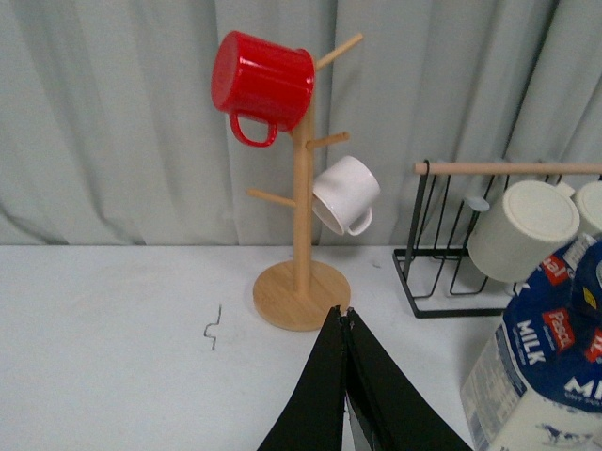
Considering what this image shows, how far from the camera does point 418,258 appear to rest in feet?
1.838

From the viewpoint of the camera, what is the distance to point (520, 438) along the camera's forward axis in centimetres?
28.0

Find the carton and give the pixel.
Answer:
(540, 366)

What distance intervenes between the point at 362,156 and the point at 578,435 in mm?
337

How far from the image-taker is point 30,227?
55.3cm

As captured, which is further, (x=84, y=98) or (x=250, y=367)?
(x=84, y=98)

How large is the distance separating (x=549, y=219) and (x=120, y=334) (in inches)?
18.95

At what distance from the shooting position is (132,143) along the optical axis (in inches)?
17.75

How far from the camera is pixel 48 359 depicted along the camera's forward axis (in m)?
0.405

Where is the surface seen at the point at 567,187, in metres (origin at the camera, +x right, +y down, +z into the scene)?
(0.290, -0.048, 0.404)

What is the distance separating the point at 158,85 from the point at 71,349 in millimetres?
311

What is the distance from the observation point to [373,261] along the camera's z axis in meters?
0.556

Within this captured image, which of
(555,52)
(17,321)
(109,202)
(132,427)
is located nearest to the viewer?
(132,427)

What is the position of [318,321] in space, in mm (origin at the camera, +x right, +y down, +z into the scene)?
(21, 106, 440)

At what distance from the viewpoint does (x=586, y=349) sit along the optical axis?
0.733ft

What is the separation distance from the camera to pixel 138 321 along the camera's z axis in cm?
45.3

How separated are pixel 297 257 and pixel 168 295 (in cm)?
18.3

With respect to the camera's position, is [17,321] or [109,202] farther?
[109,202]
